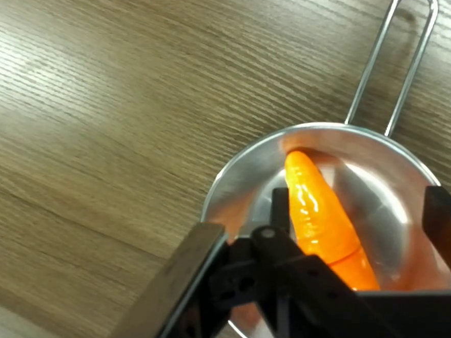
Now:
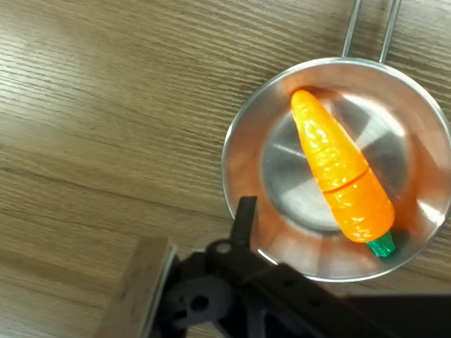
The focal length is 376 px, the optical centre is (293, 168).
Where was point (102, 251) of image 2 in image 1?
[64, 287]
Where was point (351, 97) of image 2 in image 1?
[352, 165]
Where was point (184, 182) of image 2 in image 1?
[161, 227]
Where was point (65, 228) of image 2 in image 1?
[31, 255]
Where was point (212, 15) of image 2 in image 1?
[217, 60]
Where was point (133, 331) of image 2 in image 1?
on the gripper
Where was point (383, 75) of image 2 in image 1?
[387, 149]
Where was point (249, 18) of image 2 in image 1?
[254, 68]
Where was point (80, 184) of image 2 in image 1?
[54, 212]
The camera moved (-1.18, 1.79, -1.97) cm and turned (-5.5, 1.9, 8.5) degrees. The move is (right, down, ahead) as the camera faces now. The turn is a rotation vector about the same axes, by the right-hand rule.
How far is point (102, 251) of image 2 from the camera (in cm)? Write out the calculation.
In image 1: (64, 287)
Lens distortion: small
With the camera's turn undone = (64, 287) rotated by (5.5, -1.9, -8.5) degrees = (71, 283)
Parallax in y = 283 - 251 = 32 px
Pixels from centre = 283 - 168 = 115 px
Depth = (focal length * move down - pixels from centre * move ahead) / parallax = (376 * 1.79 - 115 * (-1.97)) / 32 = (673.04 - (-226.55)) / 32 = 899.59 / 32 = 28.1 cm
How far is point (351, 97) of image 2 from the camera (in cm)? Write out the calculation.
In image 1: (352, 165)
Lens distortion: small
With the camera's turn undone = (352, 165) rotated by (5.5, -1.9, -8.5) degrees = (336, 121)
Parallax in y = 121 - 97 = 24 px
Pixels from centre = 121 - 168 = -47 px
Depth = (focal length * move down - pixels from centre * move ahead) / parallax = (376 * 1.79 - (-47) * (-1.97)) / 24 = (673.04 - 92.59) / 24 = 580.45 / 24 = 24.2 cm
